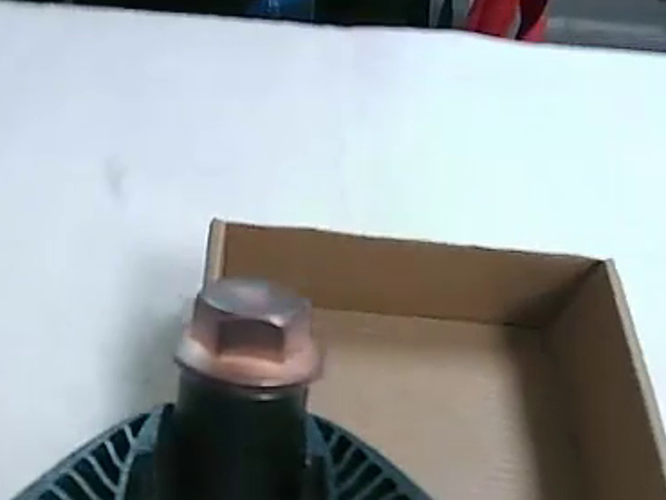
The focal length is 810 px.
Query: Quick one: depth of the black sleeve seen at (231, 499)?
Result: About 12.0 cm.
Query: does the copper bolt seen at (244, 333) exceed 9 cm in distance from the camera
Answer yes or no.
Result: Yes.
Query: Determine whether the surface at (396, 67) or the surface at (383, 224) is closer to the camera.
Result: The surface at (383, 224).
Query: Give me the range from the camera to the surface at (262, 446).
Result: About 11.9 cm.
